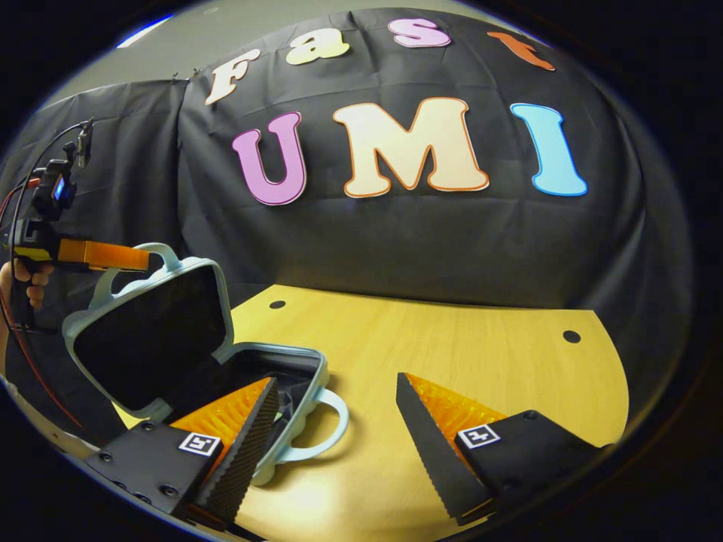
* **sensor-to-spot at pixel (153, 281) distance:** 0.252 m
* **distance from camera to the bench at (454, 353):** 0.437 m
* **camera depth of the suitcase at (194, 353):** 0.327 m
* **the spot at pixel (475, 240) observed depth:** 0.559 m
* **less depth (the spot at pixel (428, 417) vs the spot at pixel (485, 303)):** the spot at pixel (428, 417)
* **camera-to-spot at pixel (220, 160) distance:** 0.685 m
